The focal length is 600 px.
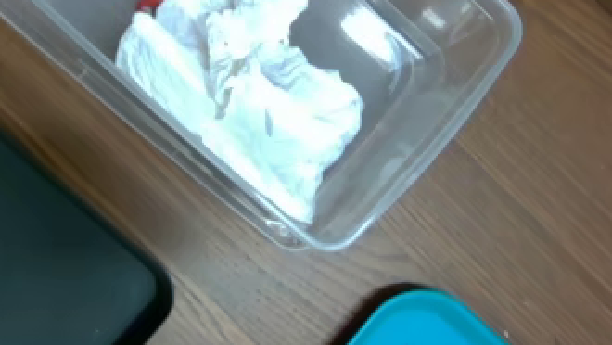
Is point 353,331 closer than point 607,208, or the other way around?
point 353,331

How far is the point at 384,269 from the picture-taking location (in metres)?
0.46

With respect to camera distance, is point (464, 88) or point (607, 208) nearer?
point (464, 88)

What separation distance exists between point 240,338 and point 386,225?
5.33 inches

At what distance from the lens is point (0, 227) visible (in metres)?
0.38

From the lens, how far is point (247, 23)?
37.9cm

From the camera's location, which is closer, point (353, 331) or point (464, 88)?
point (464, 88)

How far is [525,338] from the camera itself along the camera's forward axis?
0.49m

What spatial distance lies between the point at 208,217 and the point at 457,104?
0.18 meters

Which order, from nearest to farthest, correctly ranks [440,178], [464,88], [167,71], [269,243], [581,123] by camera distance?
[167,71]
[464,88]
[269,243]
[440,178]
[581,123]

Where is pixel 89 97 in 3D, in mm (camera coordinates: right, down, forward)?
(-152, -53, 405)

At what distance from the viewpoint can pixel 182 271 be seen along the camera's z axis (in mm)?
418

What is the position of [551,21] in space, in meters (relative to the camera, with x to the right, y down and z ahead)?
(0.189, -0.119, 0.507)

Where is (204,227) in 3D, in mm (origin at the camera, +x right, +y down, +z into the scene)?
(-73, 39, 424)

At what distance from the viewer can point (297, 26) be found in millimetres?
447

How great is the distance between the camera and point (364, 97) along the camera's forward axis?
18.07 inches

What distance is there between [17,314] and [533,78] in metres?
0.42

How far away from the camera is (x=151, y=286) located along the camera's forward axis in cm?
40.9

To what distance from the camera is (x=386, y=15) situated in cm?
46.0

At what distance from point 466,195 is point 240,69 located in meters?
0.21

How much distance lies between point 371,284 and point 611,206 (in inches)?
8.01

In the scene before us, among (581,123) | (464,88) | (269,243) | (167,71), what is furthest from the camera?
(581,123)
